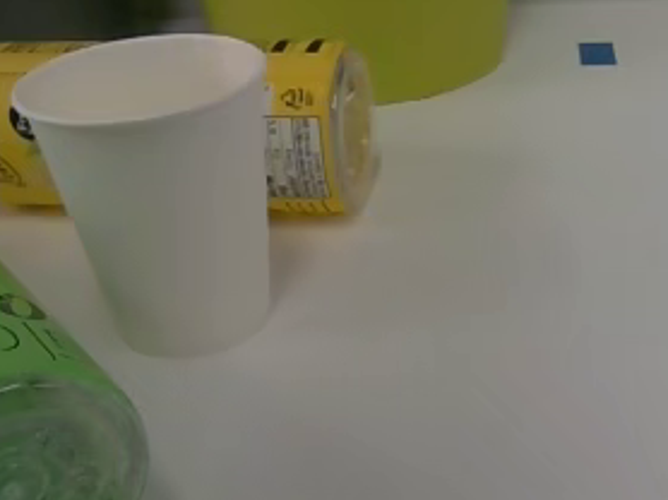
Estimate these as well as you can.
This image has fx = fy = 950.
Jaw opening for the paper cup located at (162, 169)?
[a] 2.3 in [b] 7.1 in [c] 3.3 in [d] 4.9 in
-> [a]
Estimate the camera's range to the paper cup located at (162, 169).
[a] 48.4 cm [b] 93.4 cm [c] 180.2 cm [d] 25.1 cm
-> [d]
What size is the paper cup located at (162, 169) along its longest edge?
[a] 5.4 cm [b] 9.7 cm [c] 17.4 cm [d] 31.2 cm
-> [b]
